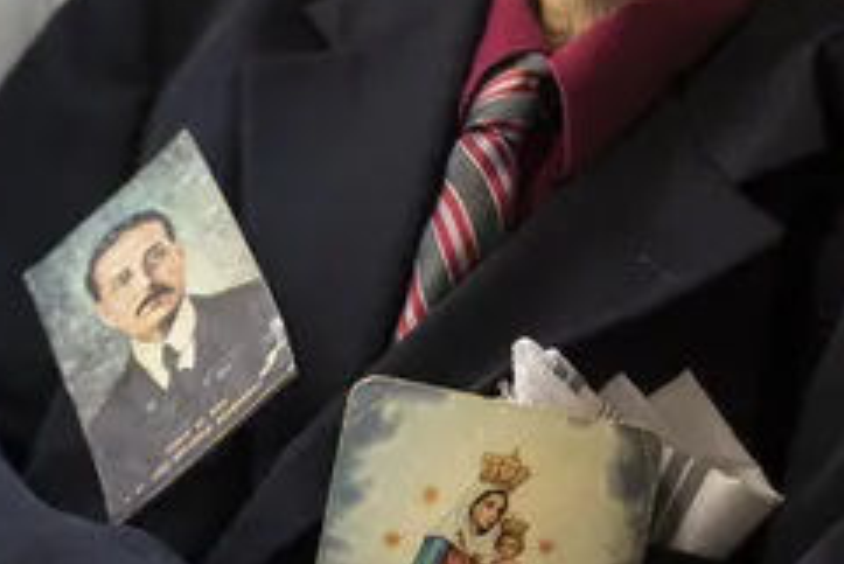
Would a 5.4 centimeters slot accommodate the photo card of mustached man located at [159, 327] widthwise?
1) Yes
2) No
2
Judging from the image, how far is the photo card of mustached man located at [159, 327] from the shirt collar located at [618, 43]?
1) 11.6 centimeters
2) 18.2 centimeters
2
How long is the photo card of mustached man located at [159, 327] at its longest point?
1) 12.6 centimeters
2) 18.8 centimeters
1
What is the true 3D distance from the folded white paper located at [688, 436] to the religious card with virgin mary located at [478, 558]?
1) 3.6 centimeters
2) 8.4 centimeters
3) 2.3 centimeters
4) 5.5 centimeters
2
